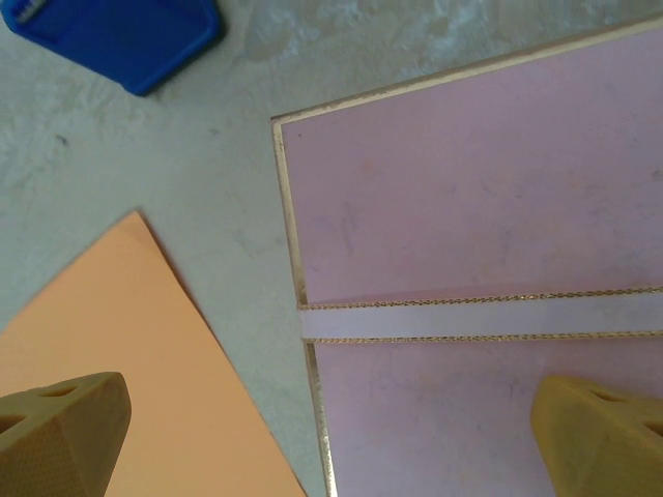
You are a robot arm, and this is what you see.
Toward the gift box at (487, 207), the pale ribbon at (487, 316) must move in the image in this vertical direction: up.
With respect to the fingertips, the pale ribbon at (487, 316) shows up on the right side of the frame.
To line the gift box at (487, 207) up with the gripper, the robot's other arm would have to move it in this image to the left.
